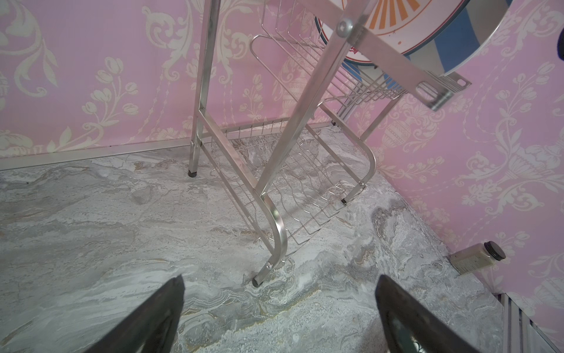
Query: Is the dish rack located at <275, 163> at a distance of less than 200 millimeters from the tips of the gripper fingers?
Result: Yes
